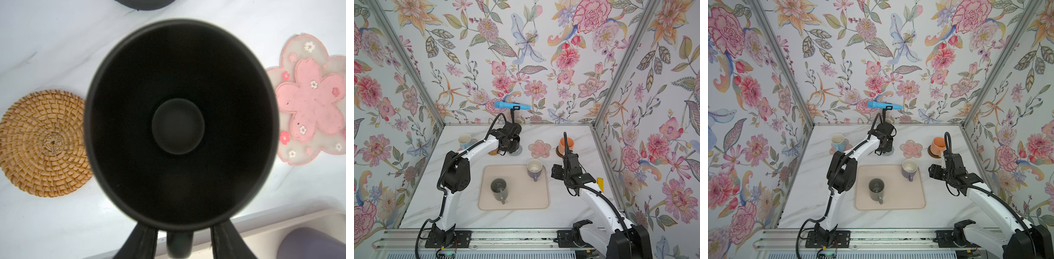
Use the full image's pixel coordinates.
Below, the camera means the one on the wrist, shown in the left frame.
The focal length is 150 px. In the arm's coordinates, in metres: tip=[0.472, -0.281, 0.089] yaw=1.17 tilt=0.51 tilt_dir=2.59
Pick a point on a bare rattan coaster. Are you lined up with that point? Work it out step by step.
Bare rattan coaster: pixel (42, 143)
Where the gripper would land: (183, 209)
Error right in the picture ≈ -0.145 m
Error up in the picture ≈ 0.036 m
Picture right, in the arm's axes = (cos(yaw), sin(yaw)) = (cos(1.17), sin(1.17)) = (0.390, 0.921)
Picture up, in the arm's axes = (-sin(yaw), cos(yaw)) = (-0.921, 0.390)
Move = error right * picture right + error up * picture up = -0.145 * (0.390, 0.921) + 0.036 * (-0.921, 0.390) = (-0.090, -0.120) m
Target = tip + move = (0.472, -0.281) + (-0.090, -0.120) = (0.382, -0.401) m
Length of the move = sqrt((-0.090)^2 + (-0.120)^2) = 0.150 m
Lined up (within 0.02 m)? 0.150 >= 0.02, so no
